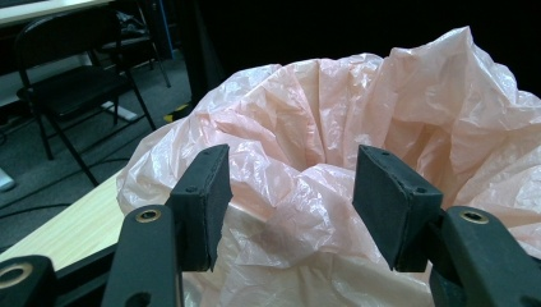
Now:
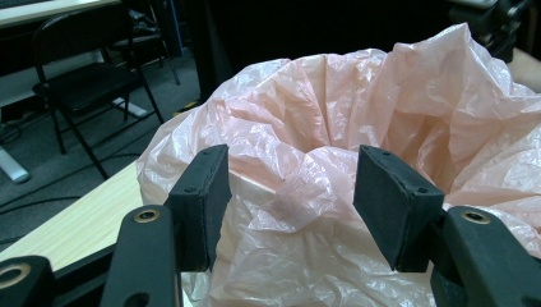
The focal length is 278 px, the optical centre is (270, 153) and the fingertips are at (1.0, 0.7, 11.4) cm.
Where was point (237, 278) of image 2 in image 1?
out of view
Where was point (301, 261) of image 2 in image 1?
[296, 300]
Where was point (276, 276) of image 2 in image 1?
out of view
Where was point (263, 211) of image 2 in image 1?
[252, 242]
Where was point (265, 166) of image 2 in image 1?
[254, 191]
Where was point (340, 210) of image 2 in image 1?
[339, 244]
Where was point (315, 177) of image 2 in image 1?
[311, 205]
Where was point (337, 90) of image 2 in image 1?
[331, 97]
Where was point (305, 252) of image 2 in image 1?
[301, 290]
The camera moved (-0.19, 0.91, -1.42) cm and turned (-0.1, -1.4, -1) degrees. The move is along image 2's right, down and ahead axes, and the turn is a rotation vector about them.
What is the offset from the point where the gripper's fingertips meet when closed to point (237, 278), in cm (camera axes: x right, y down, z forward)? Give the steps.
Match in image 1: out of view, so can't triangulate
Depth by eye ≈ 12.5 cm
Right of the camera = (x - centre x) * depth / focal length = (237 - 270) * 12.5 / 278 = -1.5 cm
Down from the camera = (y - centre y) * depth / focal length = (278 - 153) * 12.5 / 278 = 5.6 cm
Offset = (right, down, depth) - fingertips = (-1.5, 5.6, 12.5) - (1.0, 0.7, 11.4) = (-2.5, 4.9, 1.1) cm
Between the fingers? no
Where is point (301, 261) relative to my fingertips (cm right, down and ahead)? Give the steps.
Match in image 1: (296, 300)
Lens distortion: small
Corrected for the turn = (296, 300) rotated by (0.1, 1.4, 1) degrees = (300, 300)
Disparity in y = 300 - 261 = 39 px
Pixels from centre = 300 - 153 = 147 px
Depth = (focal length * move down - pixels from centre * move ahead) / disparity = (278 * 0.91 - 147 * (-1.42)) / 39 = (252.98 - (-208.74)) / 39 = 461.72 / 39 = 11.8 cm
Right of the camera = (x - centre x) * depth / focal length = (301 - 270) * 11.8 / 278 = 1.3 cm
Down from the camera = (y - centre y) * depth / focal length = (261 - 153) * 11.8 / 278 = 4.6 cm
Offset = (right, down, depth) - fingertips = (1.3, 4.6, 11.8) - (1.0, 0.7, 11.4) = (0.3, 3.9, 0.4) cm
Between the fingers? no
